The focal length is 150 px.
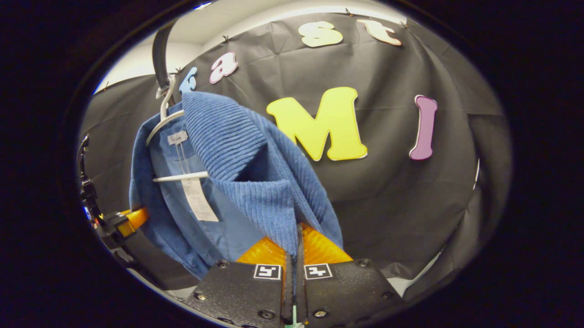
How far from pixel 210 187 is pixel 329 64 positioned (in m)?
0.624

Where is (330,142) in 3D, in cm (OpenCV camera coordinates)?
(13.6, -10.4, 51.0)

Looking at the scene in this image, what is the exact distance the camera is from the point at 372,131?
1.472ft

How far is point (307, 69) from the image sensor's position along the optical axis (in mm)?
465

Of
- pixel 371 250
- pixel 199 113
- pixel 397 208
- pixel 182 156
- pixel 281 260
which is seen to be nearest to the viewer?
pixel 281 260

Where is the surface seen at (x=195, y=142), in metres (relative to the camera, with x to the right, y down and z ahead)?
(-0.083, -0.024, 0.101)

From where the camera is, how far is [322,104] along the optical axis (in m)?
0.479

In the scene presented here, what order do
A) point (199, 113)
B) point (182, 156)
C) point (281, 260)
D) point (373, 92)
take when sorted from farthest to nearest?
point (373, 92) → point (182, 156) → point (199, 113) → point (281, 260)

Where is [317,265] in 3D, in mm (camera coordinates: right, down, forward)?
(14, 64, 66)

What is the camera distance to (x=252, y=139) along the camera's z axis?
11.3cm

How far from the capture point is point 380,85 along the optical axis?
1.267 ft

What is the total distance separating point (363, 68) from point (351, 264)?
0.652 meters

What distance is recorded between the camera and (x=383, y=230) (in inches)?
22.43

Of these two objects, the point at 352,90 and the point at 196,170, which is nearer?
the point at 196,170

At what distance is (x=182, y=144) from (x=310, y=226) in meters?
0.206

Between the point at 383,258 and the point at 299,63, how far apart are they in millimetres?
1318

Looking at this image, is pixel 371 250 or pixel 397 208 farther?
pixel 371 250

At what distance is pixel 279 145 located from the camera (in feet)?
0.428

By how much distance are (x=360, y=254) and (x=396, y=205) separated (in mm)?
440

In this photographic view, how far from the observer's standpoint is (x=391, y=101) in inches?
15.24

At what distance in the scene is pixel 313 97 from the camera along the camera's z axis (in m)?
0.487

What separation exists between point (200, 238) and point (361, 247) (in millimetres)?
792
